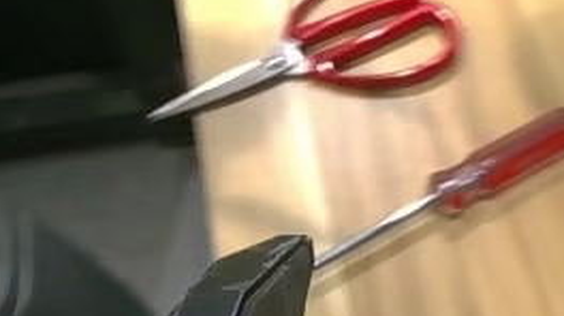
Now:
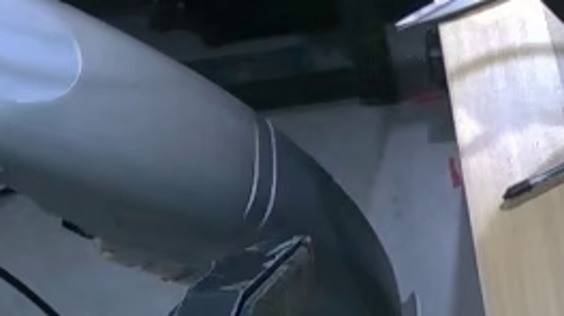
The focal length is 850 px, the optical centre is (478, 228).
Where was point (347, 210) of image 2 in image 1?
[115, 291]
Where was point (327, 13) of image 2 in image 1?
[118, 52]
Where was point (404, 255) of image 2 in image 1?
hidden
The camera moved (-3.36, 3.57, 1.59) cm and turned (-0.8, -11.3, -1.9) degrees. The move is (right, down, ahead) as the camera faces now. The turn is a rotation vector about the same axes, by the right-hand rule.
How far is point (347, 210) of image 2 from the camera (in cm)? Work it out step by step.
Same point in image 1: (115, 291)
Lens distortion: small
With the camera's turn undone = (115, 291) rotated by (0.8, 11.3, 1.9) degrees = (299, 267)
Shift in y = 267 - 210 = 57 px
Pixels from centre = 267 - 228 = 39 px
Depth = (focal length · move down - pixels from centre · move ahead) / shift = (850 · 3.57 - 39 · 1.59) / 57 = (3034.5 - 62.01) / 57 = 2972.49 / 57 = 52.1 cm
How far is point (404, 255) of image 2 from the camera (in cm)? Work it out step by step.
Same point in image 1: hidden, so can't triangulate
Depth ≈ 104.0 cm
